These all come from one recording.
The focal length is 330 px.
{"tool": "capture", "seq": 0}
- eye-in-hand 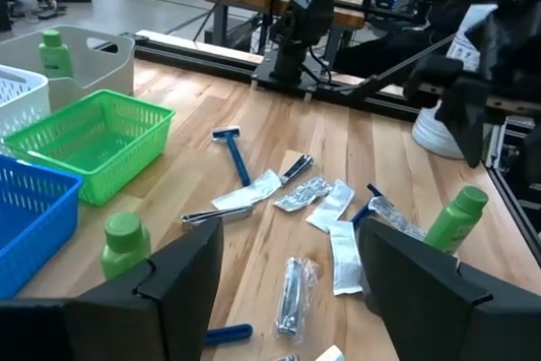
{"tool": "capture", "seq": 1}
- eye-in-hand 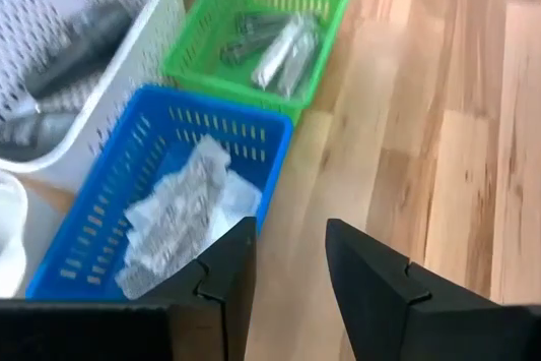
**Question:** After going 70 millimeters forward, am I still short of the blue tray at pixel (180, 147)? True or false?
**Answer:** True

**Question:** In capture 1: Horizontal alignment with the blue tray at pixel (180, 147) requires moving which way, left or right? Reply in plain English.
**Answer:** With respect to the fingers, the blue tray at pixel (180, 147) is located on the left.

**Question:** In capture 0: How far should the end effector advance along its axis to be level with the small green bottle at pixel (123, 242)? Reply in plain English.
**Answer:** Projected onto the approach axis, the distance from the fingertips to the small green bottle at pixel (123, 242) comes to 84 millimeters.

